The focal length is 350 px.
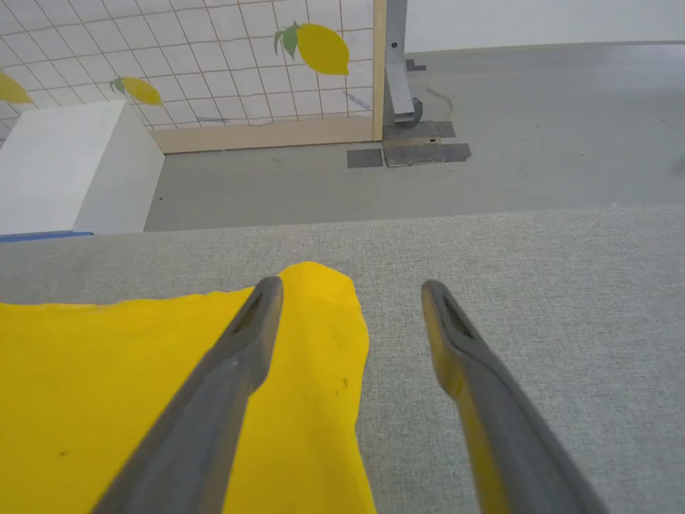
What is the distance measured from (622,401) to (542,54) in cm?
85.8

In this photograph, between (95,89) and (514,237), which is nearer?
(514,237)

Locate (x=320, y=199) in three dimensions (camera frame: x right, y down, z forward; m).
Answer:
(-0.044, -0.112, 0.686)

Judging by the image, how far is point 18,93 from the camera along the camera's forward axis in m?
0.601

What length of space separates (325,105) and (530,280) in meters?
0.554

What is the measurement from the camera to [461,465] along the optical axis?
157 mm

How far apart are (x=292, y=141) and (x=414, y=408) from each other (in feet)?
2.152

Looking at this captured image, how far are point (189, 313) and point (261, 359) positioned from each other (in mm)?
140

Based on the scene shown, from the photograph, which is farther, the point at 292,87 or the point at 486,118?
the point at 486,118

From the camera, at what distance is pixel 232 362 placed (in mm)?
77

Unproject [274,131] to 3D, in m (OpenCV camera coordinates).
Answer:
(-0.137, -0.252, 0.704)

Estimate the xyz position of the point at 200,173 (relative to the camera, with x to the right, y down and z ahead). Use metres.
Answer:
(-0.300, -0.175, 0.736)

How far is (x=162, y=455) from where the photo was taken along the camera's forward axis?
55 millimetres

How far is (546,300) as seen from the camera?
19.9 centimetres

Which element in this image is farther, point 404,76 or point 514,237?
point 404,76

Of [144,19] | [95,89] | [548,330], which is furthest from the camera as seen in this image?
[95,89]

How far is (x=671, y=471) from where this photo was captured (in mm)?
150

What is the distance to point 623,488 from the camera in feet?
0.485

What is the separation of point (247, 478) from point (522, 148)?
82.0cm

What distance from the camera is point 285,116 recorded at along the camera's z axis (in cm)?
67.3

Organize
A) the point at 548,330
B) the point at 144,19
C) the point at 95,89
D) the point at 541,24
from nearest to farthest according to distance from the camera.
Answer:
1. the point at 548,330
2. the point at 144,19
3. the point at 95,89
4. the point at 541,24

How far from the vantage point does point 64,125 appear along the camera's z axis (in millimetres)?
644

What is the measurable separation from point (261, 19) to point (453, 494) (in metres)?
0.610
